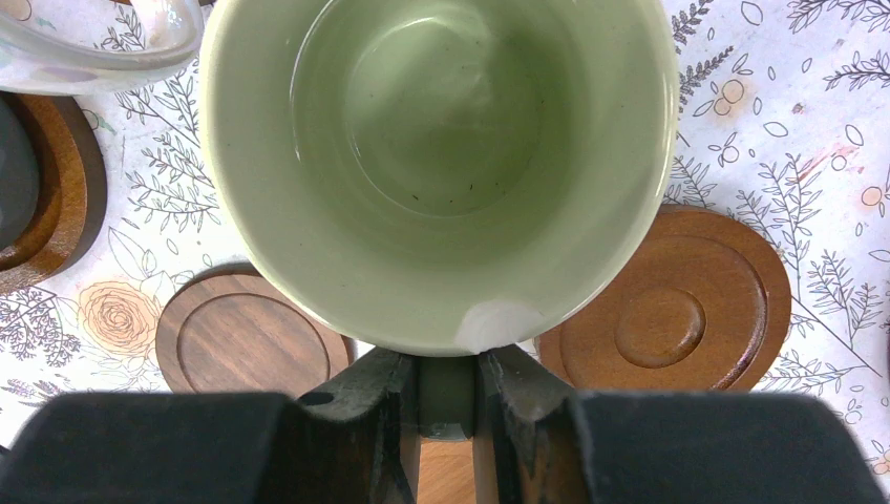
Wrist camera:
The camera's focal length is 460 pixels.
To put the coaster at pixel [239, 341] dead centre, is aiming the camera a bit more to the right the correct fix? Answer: no
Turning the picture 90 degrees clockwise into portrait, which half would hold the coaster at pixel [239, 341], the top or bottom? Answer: top
